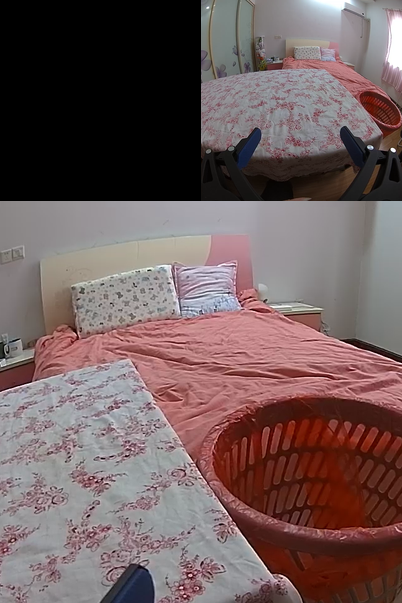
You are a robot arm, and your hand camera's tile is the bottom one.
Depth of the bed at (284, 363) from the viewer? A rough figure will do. ~1.5 metres
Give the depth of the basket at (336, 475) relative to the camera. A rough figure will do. ~0.5 metres
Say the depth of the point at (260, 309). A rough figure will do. ~2.4 metres
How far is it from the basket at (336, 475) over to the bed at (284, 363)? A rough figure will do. ~1.0 metres
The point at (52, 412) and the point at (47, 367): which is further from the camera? The point at (47, 367)
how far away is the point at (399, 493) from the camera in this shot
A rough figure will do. ~0.4 metres
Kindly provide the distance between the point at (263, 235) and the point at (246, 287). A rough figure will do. ~0.5 metres
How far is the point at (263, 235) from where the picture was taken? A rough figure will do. ~2.8 metres
